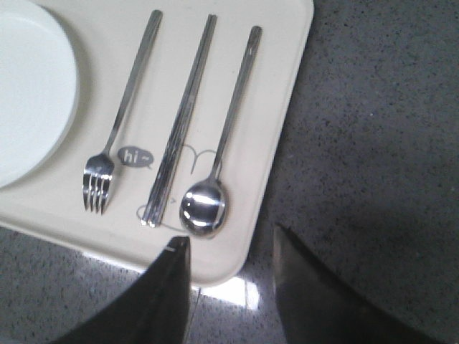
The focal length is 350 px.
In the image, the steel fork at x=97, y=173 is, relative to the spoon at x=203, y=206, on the left.
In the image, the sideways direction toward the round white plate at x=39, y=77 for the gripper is left.
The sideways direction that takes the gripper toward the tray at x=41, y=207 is left.
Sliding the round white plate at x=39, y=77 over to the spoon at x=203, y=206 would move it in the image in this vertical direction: down.
